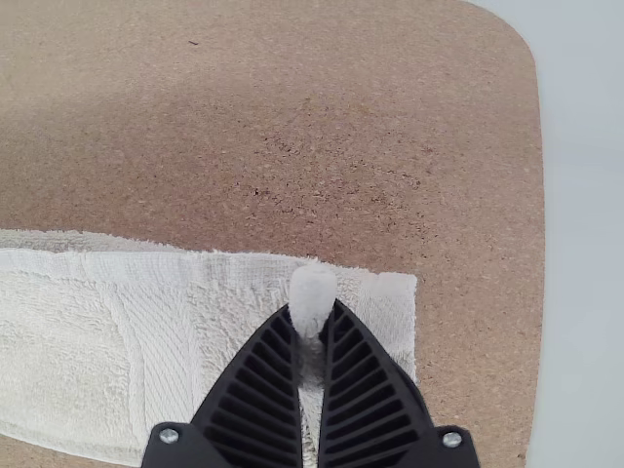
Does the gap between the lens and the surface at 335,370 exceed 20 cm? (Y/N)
N
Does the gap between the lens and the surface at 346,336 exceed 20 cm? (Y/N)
N
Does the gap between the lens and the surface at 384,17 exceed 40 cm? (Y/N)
N
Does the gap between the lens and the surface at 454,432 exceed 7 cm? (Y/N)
Y
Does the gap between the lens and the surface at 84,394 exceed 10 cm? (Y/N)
Y
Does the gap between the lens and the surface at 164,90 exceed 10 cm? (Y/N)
Y
